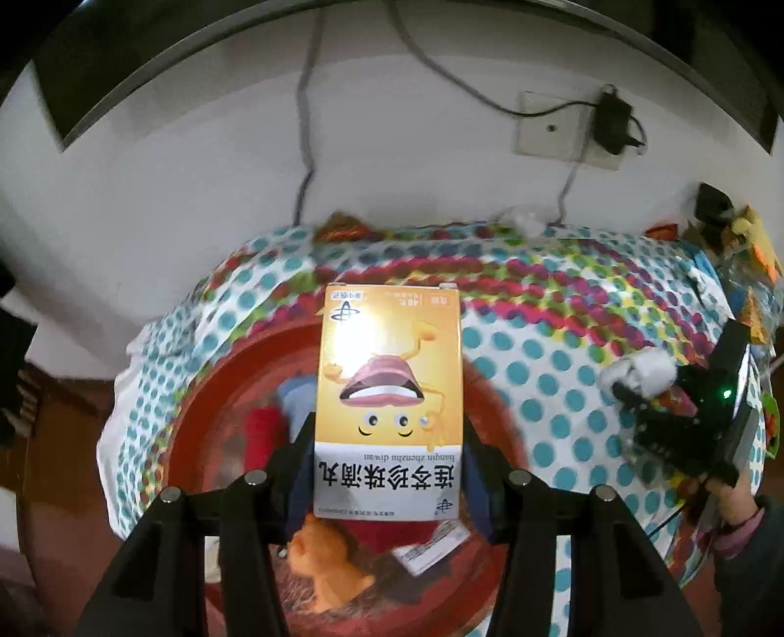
Input: What distance is the red cloth seen at x=265, y=428 from the camera at? No need to be exact.
Output: about 21 centimeters
Input: How wide is the orange medicine box seen at x=390, y=363, so I know how far to open the claw? No need to be exact.
Output: about 5 centimeters
Input: The orange medicine box seen at x=390, y=363 from the red cloth seen at x=265, y=428, distance? No need to be exact.
Output: about 16 centimeters
